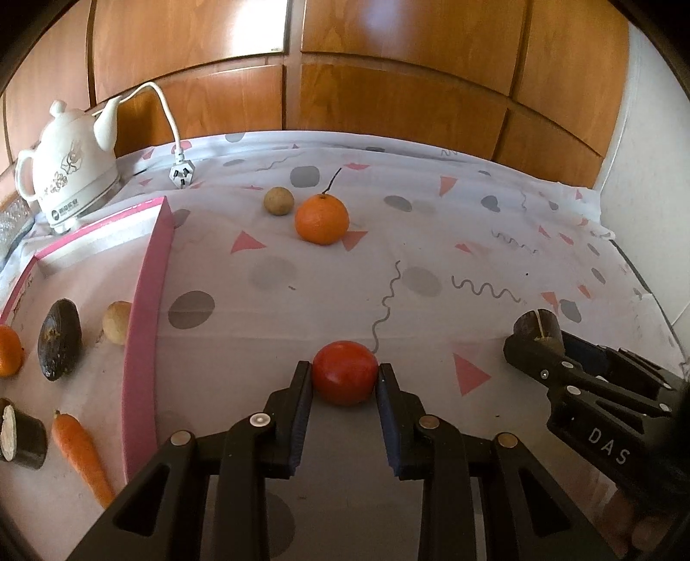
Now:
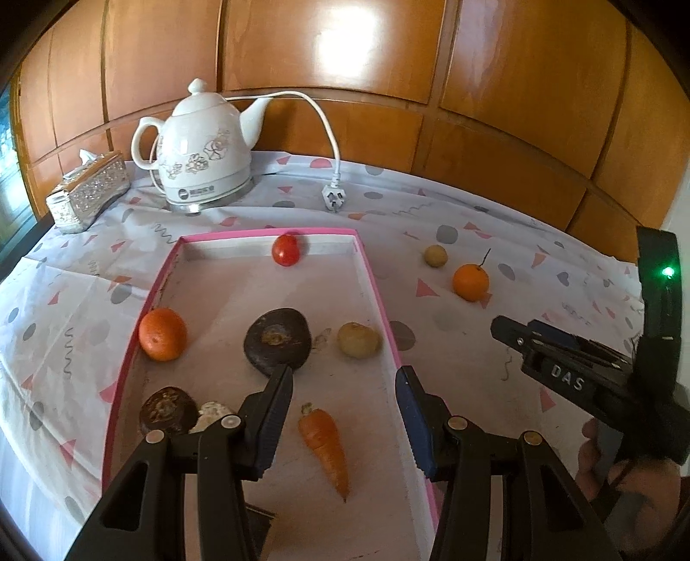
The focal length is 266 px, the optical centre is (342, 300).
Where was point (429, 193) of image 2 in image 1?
[304, 144]
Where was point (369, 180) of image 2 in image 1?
[234, 148]
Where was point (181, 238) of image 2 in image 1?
[34, 257]
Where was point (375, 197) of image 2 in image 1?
[234, 163]
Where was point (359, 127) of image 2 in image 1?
[218, 97]
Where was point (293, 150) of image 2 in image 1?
[159, 142]
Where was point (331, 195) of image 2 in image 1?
[177, 173]
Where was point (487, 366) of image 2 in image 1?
[335, 334]
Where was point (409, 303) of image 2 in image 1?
[219, 264]
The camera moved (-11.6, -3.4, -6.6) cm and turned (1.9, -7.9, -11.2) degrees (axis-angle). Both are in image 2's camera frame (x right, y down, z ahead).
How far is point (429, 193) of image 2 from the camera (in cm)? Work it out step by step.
Same point in image 1: (304, 144)
Lens distortion: too large to triangulate
Depth ≈ 42.2 cm
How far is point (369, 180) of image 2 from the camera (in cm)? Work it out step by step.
Same point in image 1: (234, 148)
Lens distortion: too large to triangulate
Depth ≈ 41.0 cm
